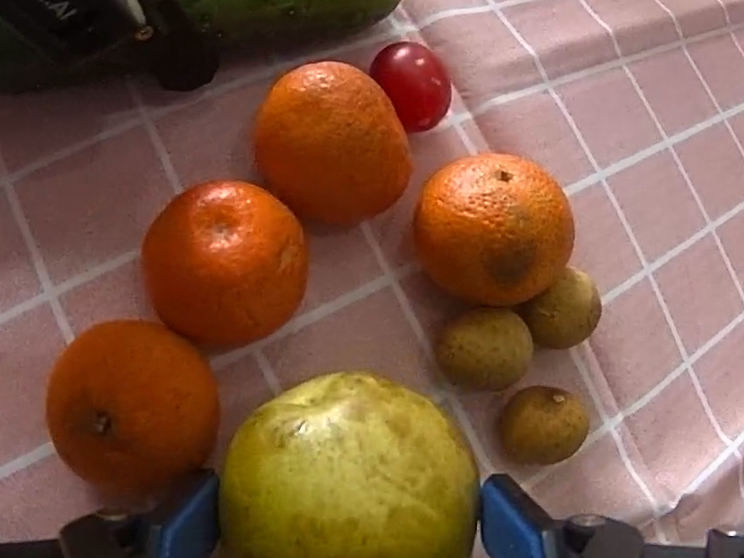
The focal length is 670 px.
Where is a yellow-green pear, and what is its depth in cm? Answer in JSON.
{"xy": [348, 504], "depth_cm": 11.3}
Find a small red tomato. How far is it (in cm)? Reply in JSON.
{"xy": [410, 85], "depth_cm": 18.8}
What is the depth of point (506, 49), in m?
0.220
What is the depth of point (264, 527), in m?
0.115
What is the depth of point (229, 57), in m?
0.194
